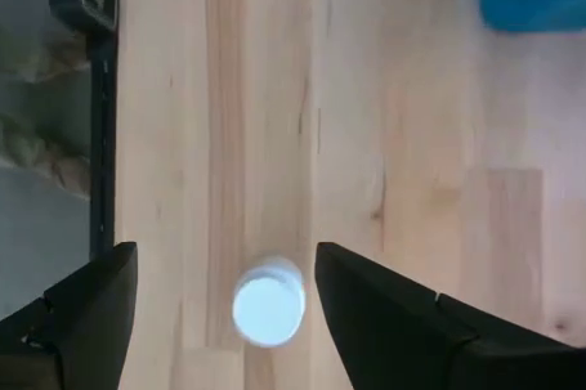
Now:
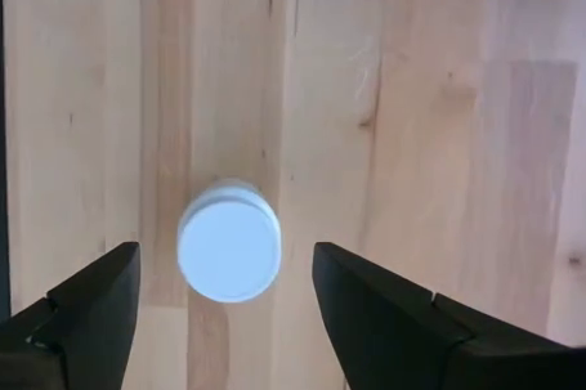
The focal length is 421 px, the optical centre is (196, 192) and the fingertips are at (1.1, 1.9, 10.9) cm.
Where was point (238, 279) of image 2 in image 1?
[273, 330]
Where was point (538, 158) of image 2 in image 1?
[518, 242]
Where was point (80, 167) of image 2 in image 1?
[165, 247]
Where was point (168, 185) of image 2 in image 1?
[227, 258]
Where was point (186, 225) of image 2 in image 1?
[240, 290]
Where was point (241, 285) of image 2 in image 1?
[279, 332]
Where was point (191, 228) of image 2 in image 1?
[243, 292]
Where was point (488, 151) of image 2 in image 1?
[475, 236]
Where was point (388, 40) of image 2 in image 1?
[389, 154]
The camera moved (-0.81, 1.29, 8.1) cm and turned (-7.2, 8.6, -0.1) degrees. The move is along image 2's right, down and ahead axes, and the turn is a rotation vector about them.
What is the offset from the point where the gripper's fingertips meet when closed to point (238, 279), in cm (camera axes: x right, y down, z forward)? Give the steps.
Match in image 1: (273, 330)
Lens distortion: small
Without the rotation = (273, 330) rotated by (7.2, -8.6, 0.1) degrees = (207, 272)
Shift in x = 207 − 238 = -31 px
Pixels from centre = 207 − 196 = 11 px
Depth = (focal length × move right − pixels from centre × move ahead) ÷ shift = (421 × (-0.81) − 11 × 8.1) ÷ (-31) = (-341.01 − 89.1) ÷ (-31) = -430.11 ÷ (-31) = 13.9 cm
Right of the camera = (x − centre x) × depth ÷ focal length = (238 − 196) × 13.9 ÷ 421 = 1.4 cm
Down from the camera = (y − centre y) × depth ÷ focal length = (279 − 192) × 13.9 ÷ 421 = 2.9 cm
Offset = (right, down, depth) − fingertips = (1.4, 2.9, 13.9) − (1.1, 1.9, 10.9) = (0.3, 1.0, 3.0) cm
Between the fingers? no
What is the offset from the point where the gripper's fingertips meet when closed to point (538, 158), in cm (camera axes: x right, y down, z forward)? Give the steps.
Match in image 1: (518, 242)
Lens distortion: small
Without the rotation = (518, 242) rotated by (7.2, -8.6, 0.1) degrees = (426, 187)
Shift in x = 426 − 538 = -112 px
Pixels from centre = 426 − 196 = 230 px
Depth = (focal length × move right − pixels from centre × move ahead) ÷ shift = (421 × (-0.81) − 230 × 8.1) ÷ (-112) = (-341.01 − 1863) ÷ (-112) = -2204.01 ÷ (-112) = 19.7 cm
Right of the camera ≈ 16.3 cm
Down from the camera ≈ -1.6 cm
Offset = (right, down, depth) − fingertips = (16.3, -1.6, 19.7) − (1.1, 1.9, 10.9) = (15.2, -3.5, 8.8) cm
Between the fingers? no
